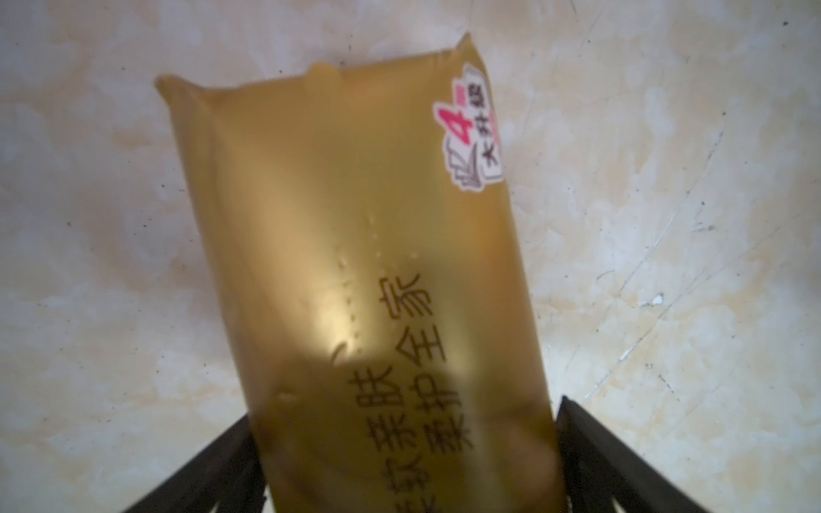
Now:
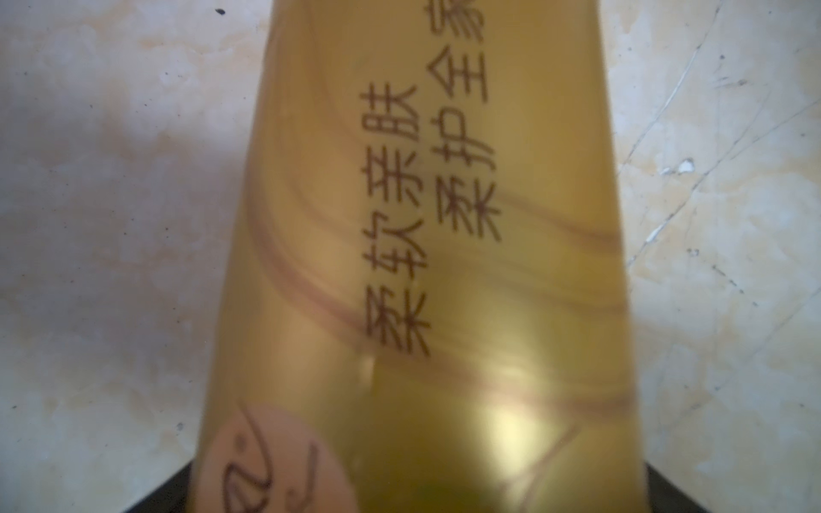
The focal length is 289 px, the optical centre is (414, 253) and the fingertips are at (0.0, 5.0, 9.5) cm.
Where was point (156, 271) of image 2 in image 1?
[202, 405]
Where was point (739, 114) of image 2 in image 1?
[702, 256]
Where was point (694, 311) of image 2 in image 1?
[641, 407]
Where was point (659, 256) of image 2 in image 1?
[626, 370]
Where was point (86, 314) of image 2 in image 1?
[135, 448]
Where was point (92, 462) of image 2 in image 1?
out of view
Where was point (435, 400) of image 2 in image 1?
out of view
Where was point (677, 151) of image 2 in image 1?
[654, 287]
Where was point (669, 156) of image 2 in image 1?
[648, 291]
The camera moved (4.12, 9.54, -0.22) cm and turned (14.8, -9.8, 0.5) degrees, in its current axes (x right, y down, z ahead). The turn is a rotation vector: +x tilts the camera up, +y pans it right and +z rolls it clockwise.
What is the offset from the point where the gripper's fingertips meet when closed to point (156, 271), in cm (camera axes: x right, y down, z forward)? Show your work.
In image 1: (202, 405)
Lens distortion: small
Corrected for the turn = (202, 405) rotated by (-14.8, 9.8, -0.5) degrees = (242, 494)
Shift in y = 494 - 271 = 223 px
Pixels from centre = 494 - 253 = 241 px
Depth = (focal length · move down - pixels from centre · move ahead) / shift = (289 · 9.54 - 241 · (-0.22)) / 223 = (2757.06 - (-53.02)) / 223 = 2810.08 / 223 = 12.6 cm
Right of the camera = (x - centre x) · depth / focal length = (156 - 414) · 12.6 / 289 = -11.2 cm
Down from the camera = (y - centre y) · depth / focal length = (271 - 253) · 12.6 / 289 = 0.8 cm
From the fingertips = (right, down, depth) - fingertips = (-11.2, 0.8, 12.6) - (0.0, 5.0, 9.5) = (-11.2, -4.2, 3.1) cm
Between the fingers? no
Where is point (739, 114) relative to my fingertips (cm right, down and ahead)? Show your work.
In image 1: (702, 256)
Lens distortion: small
Corrected for the turn = (702, 256) rotated by (-14.8, 9.8, -0.5) degrees = (839, 339)
Shift in y = 339 - 114 = 225 px
Pixels from centre = 339 - 253 = 86 px
Depth = (focal length · move down - pixels from centre · move ahead) / shift = (289 · 9.54 - 86 · (-0.22)) / 225 = (2757.06 - (-18.92)) / 225 = 2775.98 / 225 = 12.3 cm
Right of the camera ≈ 13.9 cm
Down from the camera ≈ -5.6 cm
From the fingertips = (right, down, depth) - fingertips = (13.9, -5.6, 12.3) - (0.0, 5.0, 9.5) = (13.9, -10.6, 2.8) cm
Between the fingers? no
